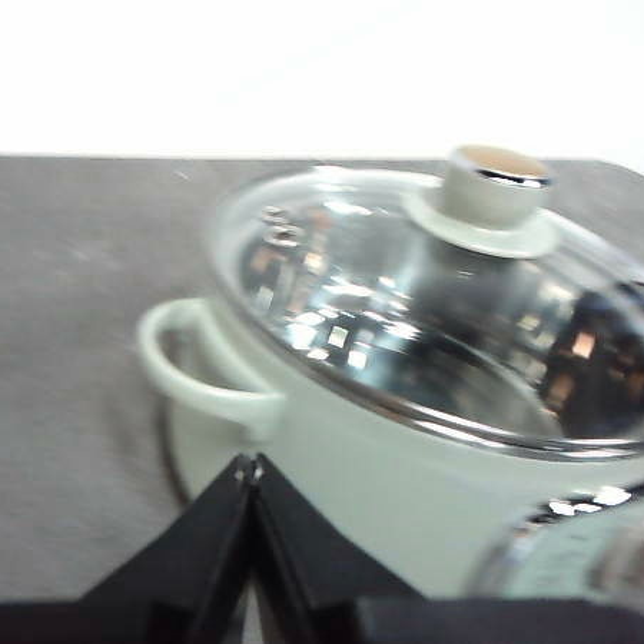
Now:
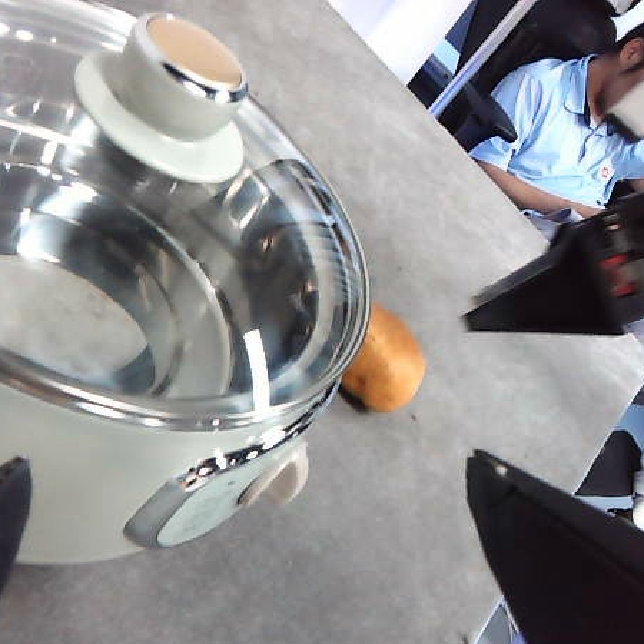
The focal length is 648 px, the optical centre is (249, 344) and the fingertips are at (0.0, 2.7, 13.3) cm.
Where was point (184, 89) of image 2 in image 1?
[497, 183]
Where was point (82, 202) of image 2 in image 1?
[405, 338]
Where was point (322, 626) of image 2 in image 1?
out of view
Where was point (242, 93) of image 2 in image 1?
[550, 183]
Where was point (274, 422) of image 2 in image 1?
[619, 467]
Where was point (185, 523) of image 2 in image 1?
[528, 581]
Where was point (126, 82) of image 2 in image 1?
[447, 198]
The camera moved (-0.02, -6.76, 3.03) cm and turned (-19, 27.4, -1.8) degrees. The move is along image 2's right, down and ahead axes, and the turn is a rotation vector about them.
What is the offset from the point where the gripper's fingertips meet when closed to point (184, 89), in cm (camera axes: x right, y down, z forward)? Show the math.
In image 1: (497, 183)
Lens distortion: small
With the camera's turn undone = (497, 183) rotated by (19, -27.4, 1.8) degrees = (193, -54)
Shift in y = -54 - 89 = -143 px
Pixels from centre = -54 - 344 = -398 px
Depth = (focal length * move down - pixels from centre * move ahead) / shift = (648 * (-6.76) - (-398) * 3.03) / (-143) = (-4380.48 - (-1205.94)) / (-143) = -3174.54 / (-143) = 22.2 cm
Right of the camera = (x - centre x) * depth / focal length = (184 - 249) * 22.2 / 648 = -2.2 cm
Down from the camera = (y - centre y) * depth / focal length = (89 - 344) * 22.2 / 648 = -8.7 cm
Offset = (right, down, depth) - fingertips = (-2.2, -8.7, 22.2) - (0.0, 2.7, 13.3) = (-2.2, -11.4, 8.9) cm
Between the fingers? no
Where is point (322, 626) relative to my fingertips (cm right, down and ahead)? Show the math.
In image 1: out of view, so can't triangulate
Estimated depth ≈ 35.3 cm
Right of the camera = (x - centre x) * depth / focal length = (322 - 249) * 35.3 / 648 = 4.0 cm
Down from the camera = (y - centre y) * depth / focal length = (626 - 344) * 35.3 / 648 = 15.4 cm
Offset = (right, down, depth) - fingertips = (4.0, 15.4, 35.3) - (0.0, 2.7, 13.3) = (4.0, 12.7, 22.0) cm
Between the fingers? no
